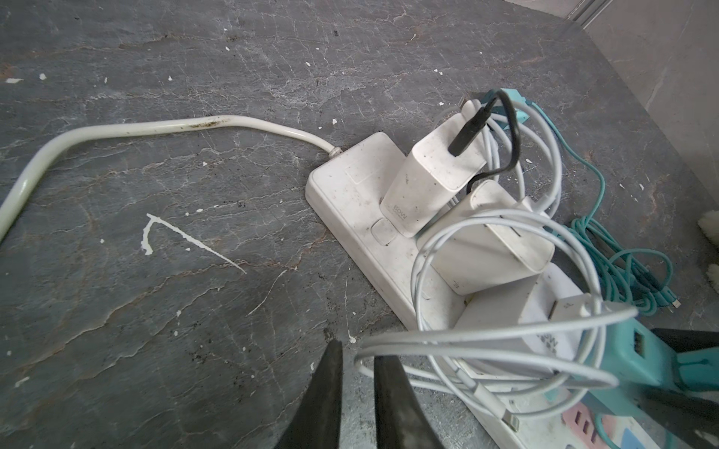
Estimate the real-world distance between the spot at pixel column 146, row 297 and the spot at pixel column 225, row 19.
24.1 centimeters
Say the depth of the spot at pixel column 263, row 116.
21.2 centimeters
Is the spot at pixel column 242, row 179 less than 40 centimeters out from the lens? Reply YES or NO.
YES
